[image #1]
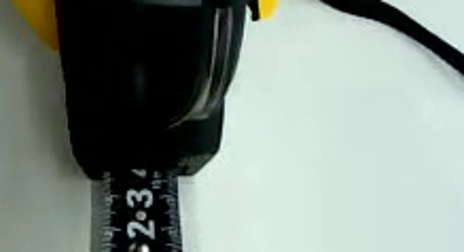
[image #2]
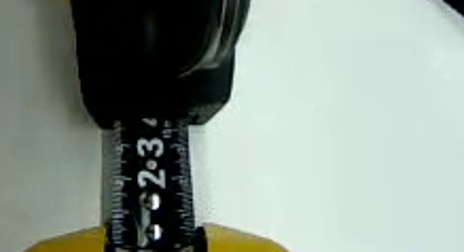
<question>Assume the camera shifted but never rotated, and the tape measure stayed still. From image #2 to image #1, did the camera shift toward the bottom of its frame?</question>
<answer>No</answer>
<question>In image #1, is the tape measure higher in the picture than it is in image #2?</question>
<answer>No</answer>
